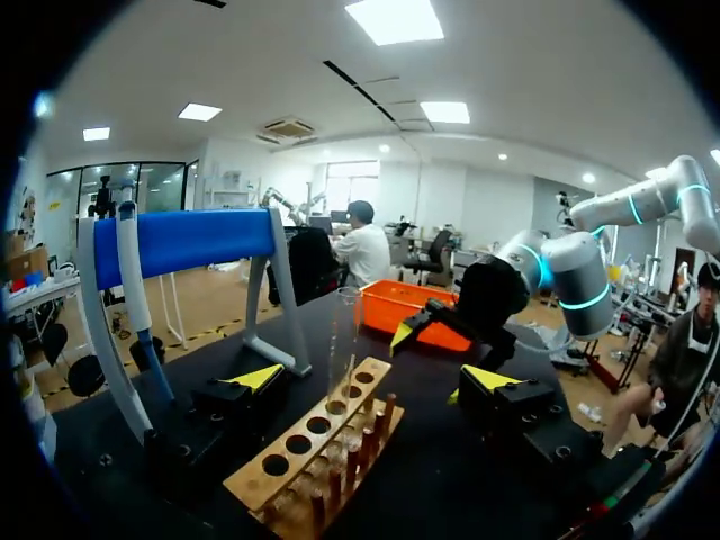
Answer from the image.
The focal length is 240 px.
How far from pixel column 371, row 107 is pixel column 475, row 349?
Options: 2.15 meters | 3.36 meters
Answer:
3.36 meters
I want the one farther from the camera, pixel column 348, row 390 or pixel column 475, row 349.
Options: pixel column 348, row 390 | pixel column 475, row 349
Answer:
pixel column 475, row 349
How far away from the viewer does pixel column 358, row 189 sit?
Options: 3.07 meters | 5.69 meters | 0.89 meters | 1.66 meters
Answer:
5.69 meters
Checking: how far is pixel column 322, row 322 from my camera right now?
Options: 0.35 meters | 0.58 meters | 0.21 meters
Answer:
0.58 meters
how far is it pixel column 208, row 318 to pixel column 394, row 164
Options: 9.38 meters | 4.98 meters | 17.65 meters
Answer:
4.98 meters
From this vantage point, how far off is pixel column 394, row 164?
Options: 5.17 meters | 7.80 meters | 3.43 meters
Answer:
5.17 meters
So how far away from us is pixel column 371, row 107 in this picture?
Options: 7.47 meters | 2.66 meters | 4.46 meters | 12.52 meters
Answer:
2.66 meters
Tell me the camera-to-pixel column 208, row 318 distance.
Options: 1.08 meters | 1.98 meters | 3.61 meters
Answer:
1.98 meters
